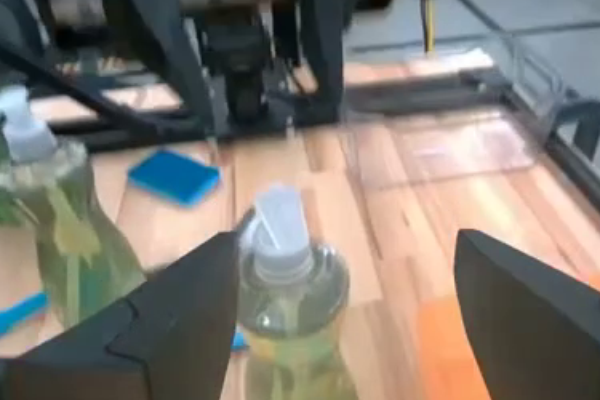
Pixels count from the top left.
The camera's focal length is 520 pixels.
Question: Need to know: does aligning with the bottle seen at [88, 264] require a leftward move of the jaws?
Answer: Yes

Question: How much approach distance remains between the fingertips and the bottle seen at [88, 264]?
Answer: About 0.243 metres

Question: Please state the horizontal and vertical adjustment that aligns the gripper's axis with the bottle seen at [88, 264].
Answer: Left 0.173 metres, down 0.154 metres

